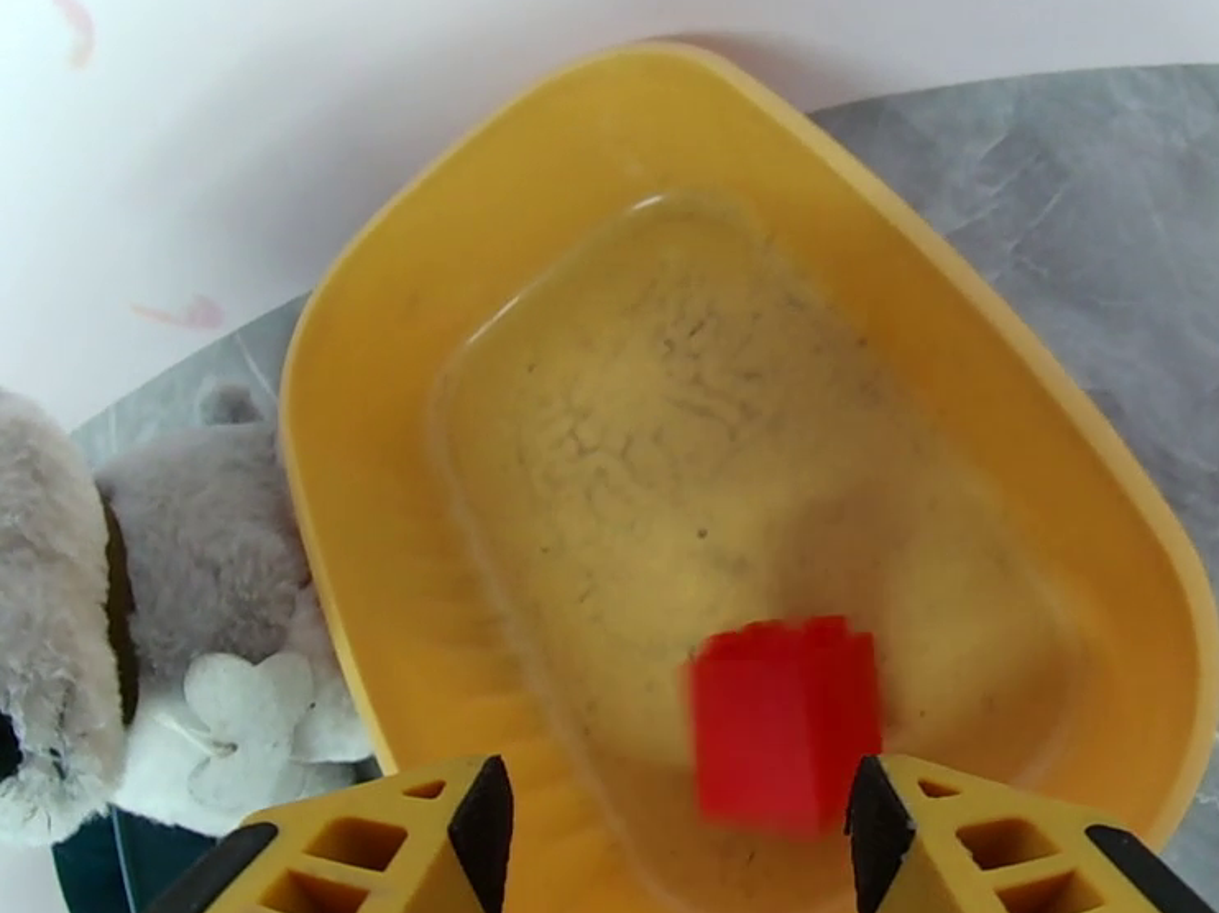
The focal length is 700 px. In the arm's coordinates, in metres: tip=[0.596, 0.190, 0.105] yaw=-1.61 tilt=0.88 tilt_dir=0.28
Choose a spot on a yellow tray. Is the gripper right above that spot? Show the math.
Yellow tray: at (312, 435)
Where the gripper would land: (763, 757)
Offset right in the picture: about -0.124 m
Offset up in the picture: about 0.080 m
Picture right, in the arm's axes = (cos(yaw), sin(yaw)) = (cos(-1.61), sin(-1.61)) = (-0.039, -0.999)
Picture up, in the arm's axes = (-sin(yaw), cos(yaw)) = (0.999, -0.039)
Move = offset right * picture right + offset up * picture up = -0.124 * (-0.039, -0.999) + 0.080 * (0.999, -0.039) = (0.085, 0.121) m
Target = tip + move = (0.596, 0.190) + (0.085, 0.121) = (0.681, 0.311) m
Distance to move = sqrt(0.085^2 + 0.121^2) = 0.148 m
Lined up (within 0.02 m)? 0.148 >= 0.02, so no
